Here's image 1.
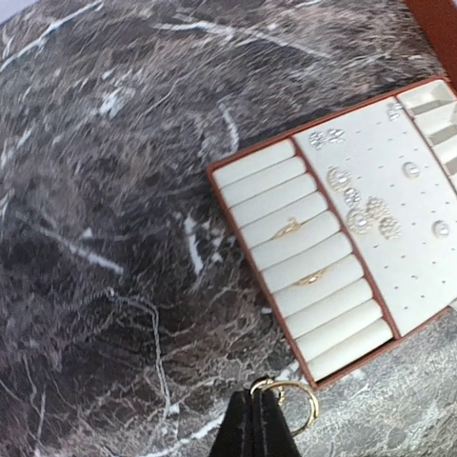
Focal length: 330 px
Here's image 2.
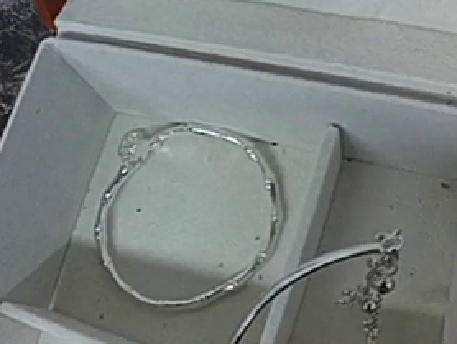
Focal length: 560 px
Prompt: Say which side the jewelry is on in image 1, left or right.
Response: right

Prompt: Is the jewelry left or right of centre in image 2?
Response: left

